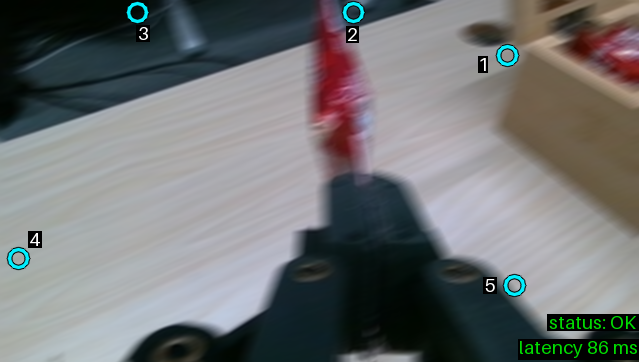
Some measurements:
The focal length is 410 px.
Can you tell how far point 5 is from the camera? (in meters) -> Around 0.237 m
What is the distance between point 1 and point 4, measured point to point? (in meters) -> Around 0.437 m
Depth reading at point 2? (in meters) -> Around 1.883 m
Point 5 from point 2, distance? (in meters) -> Around 1.844 m
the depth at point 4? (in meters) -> Around 0.268 m
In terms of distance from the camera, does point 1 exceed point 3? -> No
